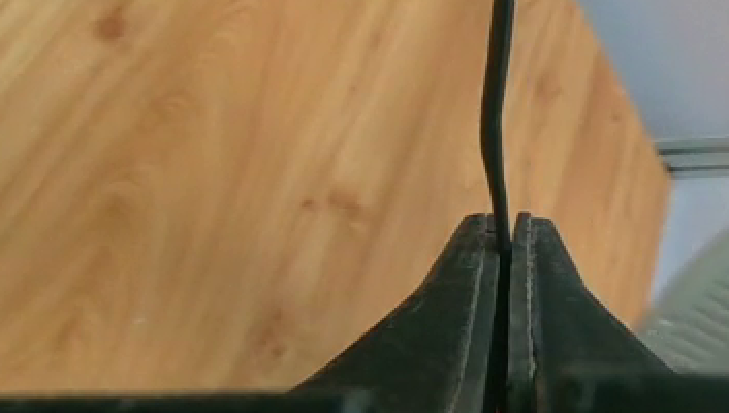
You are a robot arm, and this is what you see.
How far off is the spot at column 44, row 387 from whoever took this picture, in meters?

It's about 0.368 meters away.

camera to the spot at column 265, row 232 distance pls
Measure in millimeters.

The camera is 460 millimeters from the spot at column 265, row 232.

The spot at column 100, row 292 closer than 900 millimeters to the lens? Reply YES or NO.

YES

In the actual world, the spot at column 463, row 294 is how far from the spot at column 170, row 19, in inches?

They're about 13.3 inches apart.

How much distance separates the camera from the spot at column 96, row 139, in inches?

Around 15.2 inches.

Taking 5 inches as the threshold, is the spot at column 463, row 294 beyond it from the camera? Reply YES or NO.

NO

